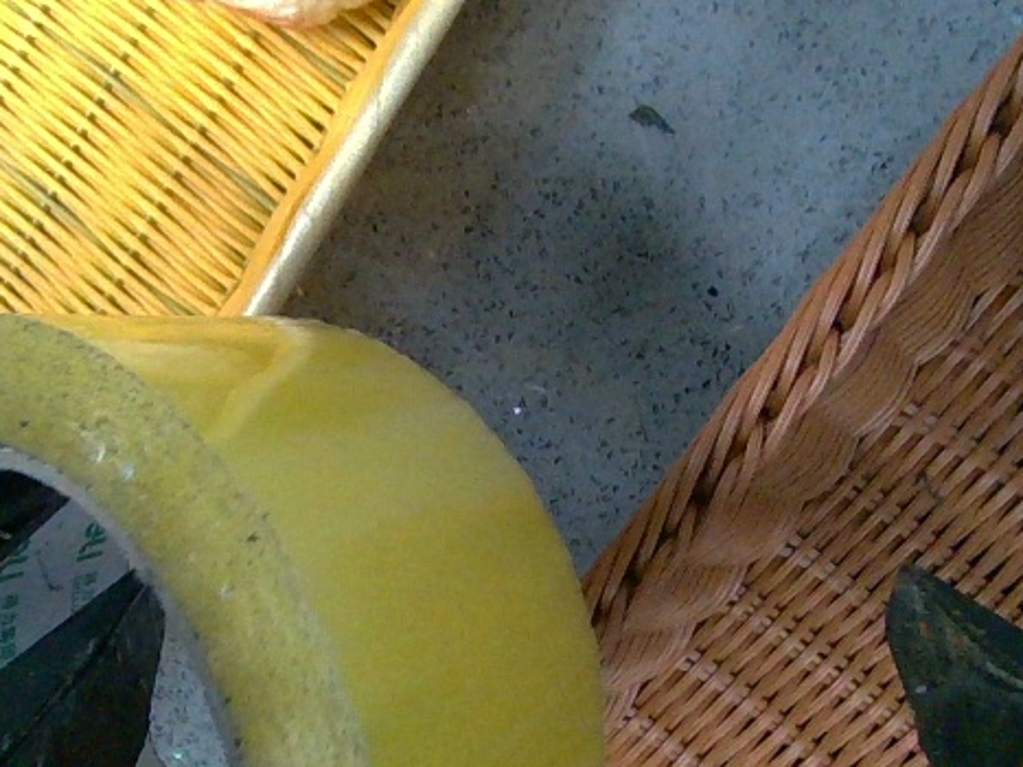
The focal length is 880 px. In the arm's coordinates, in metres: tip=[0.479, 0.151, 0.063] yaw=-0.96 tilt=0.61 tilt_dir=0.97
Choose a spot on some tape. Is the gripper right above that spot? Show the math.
Tape: pixel (373, 537)
Spot straight below the gripper: (505, 587)
Offset right in the picture: about -0.011 m
Offset up in the picture: about 0.007 m
Picture right, in the arm's axes = (cos(yaw), sin(yaw)) = (cos(-0.96), sin(-0.96)) = (0.574, -0.819)
Picture up, in the arm's axes = (-sin(yaw), cos(yaw)) = (0.819, 0.574)
Move = offset right * picture right + offset up * picture up = -0.011 * (0.574, -0.819) + 0.007 * (0.819, 0.574) = (-0.001, 0.013) m
Goal = tip + move = (0.479, 0.151) + (-0.001, 0.013) = (0.478, 0.164) m
Length of the move = sqrt((-0.001)^2 + 0.013^2) = 0.013 m
Lined up (within 0.02 m)? 0.013 < 0.02, so yes
